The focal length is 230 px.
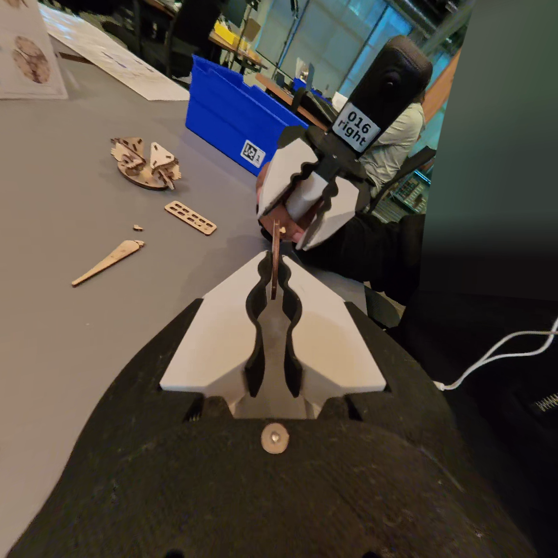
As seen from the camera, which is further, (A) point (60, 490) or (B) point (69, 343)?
(B) point (69, 343)

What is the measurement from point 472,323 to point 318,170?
0.20 m

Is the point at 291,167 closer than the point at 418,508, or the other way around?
the point at 418,508

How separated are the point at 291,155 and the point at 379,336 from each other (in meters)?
0.15

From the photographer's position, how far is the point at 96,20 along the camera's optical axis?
2.16m

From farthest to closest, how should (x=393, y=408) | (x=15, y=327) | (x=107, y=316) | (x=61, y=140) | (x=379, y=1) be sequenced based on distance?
(x=379, y=1) > (x=61, y=140) > (x=107, y=316) > (x=15, y=327) > (x=393, y=408)

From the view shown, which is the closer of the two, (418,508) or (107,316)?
(418,508)

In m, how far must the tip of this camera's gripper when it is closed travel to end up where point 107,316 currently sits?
0.12

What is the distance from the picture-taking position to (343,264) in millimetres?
340

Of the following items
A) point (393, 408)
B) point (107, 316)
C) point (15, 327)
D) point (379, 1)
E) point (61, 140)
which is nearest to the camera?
point (393, 408)

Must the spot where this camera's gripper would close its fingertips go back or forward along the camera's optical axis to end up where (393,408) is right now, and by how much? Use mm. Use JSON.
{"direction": "back", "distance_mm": 93}

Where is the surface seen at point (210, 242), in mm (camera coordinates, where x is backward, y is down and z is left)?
(-253, -39, 74)

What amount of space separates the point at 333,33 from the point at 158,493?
7197mm

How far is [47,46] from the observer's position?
0.26m

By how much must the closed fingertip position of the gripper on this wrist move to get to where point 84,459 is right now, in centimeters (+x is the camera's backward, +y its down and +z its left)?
(10.3, 5.3, 4.1)

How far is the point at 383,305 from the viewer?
0.49m

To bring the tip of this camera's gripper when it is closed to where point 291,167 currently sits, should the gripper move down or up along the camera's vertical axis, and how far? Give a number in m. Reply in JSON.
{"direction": "up", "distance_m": 0.064}

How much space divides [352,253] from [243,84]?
480mm

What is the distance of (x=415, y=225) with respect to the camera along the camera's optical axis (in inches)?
13.64

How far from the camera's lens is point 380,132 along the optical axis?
0.706ft

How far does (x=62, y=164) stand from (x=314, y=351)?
0.29 meters

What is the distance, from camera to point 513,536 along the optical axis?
41 mm

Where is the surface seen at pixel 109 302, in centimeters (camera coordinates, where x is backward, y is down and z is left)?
(-15.8, 1.6, 11.4)

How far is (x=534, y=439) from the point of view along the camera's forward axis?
0.500 ft

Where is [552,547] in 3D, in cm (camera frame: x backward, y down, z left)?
(-12.9, 14.8, -15.1)

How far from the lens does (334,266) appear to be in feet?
1.13

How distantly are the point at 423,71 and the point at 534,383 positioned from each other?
0.24 m
